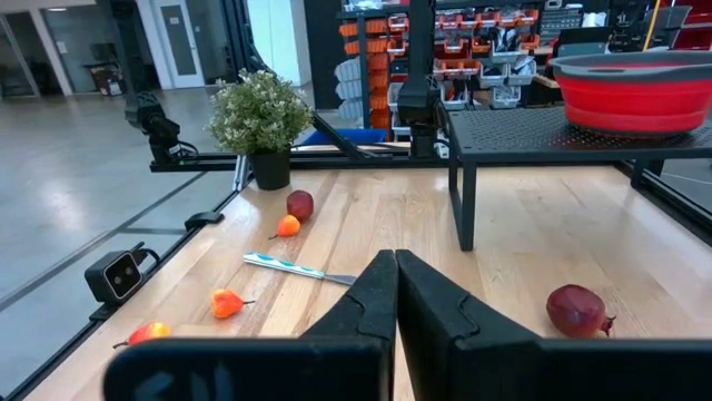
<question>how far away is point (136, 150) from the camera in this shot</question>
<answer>4.199 meters</answer>
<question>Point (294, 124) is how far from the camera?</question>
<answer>0.647 meters</answer>
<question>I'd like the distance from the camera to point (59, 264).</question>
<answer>2.091 meters</answer>
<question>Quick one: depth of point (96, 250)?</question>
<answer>2.242 meters</answer>
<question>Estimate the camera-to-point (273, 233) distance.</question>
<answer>0.551 meters</answer>
